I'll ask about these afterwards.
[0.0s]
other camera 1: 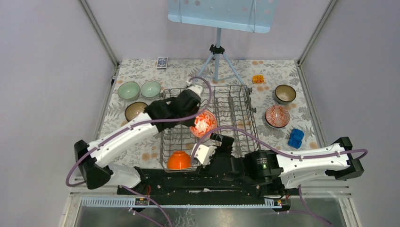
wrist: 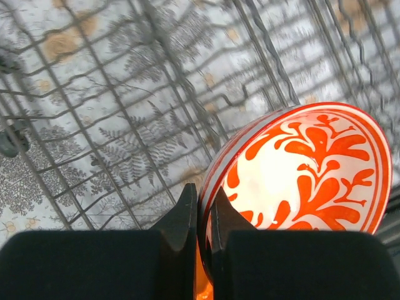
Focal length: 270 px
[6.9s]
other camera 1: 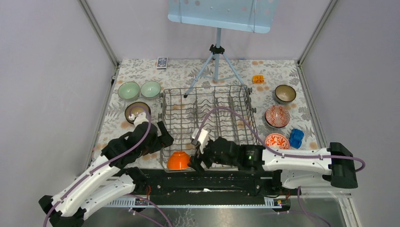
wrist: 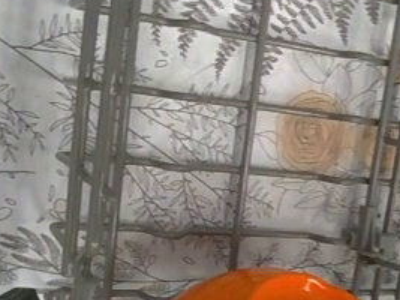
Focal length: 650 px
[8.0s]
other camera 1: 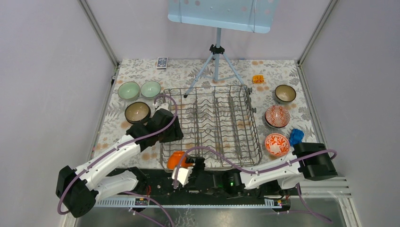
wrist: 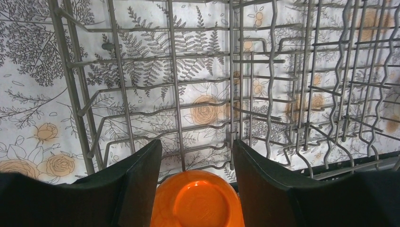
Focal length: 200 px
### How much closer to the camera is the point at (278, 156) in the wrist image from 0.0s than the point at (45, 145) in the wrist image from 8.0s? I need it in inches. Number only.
1.6

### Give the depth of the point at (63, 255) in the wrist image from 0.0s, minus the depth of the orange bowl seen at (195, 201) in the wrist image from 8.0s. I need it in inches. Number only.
-6.1

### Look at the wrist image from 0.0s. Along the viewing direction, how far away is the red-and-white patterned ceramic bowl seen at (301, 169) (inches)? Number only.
6.8

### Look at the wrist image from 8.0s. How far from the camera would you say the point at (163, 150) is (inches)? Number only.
10.0

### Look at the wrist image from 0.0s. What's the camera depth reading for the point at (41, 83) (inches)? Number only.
13.5

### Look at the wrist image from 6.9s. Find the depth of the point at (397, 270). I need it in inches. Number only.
12.7

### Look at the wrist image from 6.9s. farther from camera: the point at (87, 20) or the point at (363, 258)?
point at (363, 258)

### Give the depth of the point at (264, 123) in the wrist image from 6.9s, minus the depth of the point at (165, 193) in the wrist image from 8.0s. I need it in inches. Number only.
3.9

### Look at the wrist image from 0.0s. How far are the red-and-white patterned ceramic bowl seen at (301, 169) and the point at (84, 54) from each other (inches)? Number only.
11.7

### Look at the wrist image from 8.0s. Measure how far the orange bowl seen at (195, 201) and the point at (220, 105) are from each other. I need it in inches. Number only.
4.5

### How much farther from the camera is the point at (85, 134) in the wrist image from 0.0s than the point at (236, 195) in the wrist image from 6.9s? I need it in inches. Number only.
1.8

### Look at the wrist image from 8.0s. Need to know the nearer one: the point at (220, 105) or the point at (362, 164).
point at (220, 105)

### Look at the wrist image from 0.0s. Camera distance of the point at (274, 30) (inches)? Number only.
13.1

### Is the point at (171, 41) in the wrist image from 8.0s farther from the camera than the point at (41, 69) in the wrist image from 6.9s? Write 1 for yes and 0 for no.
0

